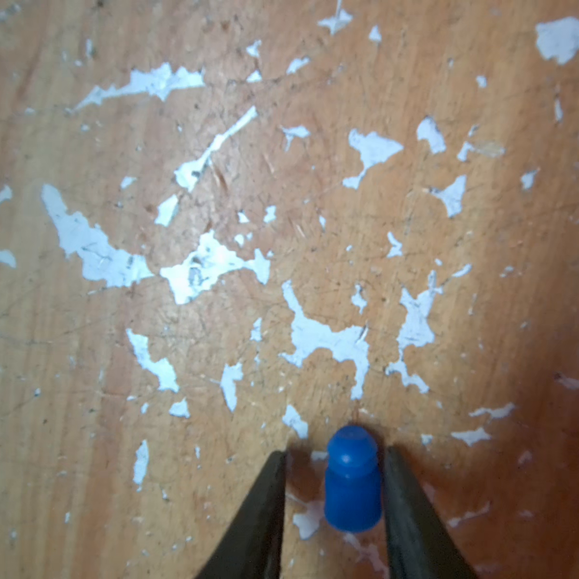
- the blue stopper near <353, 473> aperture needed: 1.5 cm
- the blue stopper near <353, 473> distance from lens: 8.6 cm
